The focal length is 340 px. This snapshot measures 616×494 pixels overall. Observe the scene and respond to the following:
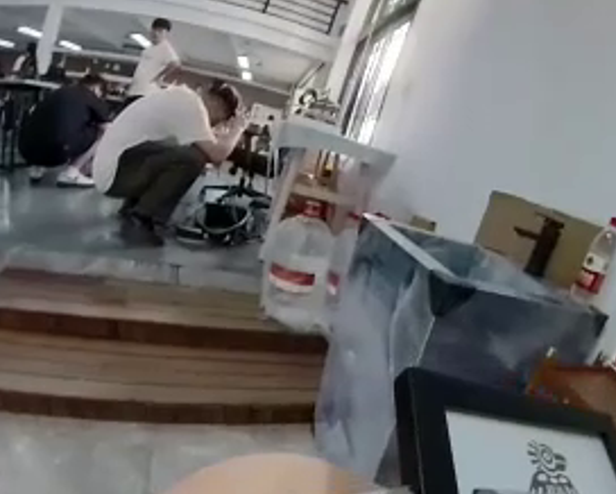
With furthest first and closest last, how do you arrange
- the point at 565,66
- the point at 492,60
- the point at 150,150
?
the point at 150,150
the point at 492,60
the point at 565,66

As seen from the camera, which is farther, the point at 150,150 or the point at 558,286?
the point at 150,150

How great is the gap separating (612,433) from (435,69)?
2.275m

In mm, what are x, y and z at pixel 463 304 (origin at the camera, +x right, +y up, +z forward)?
(252, -91, 520)

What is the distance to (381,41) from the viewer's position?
4447mm

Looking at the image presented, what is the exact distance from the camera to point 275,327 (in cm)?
151.2

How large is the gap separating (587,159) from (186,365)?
1.563m

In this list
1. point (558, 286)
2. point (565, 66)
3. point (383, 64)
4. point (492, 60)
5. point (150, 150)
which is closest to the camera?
point (558, 286)

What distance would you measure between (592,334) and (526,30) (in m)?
1.320

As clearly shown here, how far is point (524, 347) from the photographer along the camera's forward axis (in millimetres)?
574

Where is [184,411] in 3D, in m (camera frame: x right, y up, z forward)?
(-0.454, -0.535, 1.146)

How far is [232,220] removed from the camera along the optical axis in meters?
2.203

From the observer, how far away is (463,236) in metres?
1.359

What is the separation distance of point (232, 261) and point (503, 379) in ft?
5.100

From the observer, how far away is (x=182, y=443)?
108.8cm

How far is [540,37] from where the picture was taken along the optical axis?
1.098m

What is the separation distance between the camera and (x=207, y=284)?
68.98 inches

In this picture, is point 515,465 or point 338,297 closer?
point 515,465

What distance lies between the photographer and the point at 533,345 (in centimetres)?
57.6

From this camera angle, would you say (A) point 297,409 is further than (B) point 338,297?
No

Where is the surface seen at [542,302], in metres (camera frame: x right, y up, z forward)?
(0.444, -0.095, 0.548)

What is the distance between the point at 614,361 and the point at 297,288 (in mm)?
1215

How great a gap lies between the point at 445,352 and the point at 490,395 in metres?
0.483
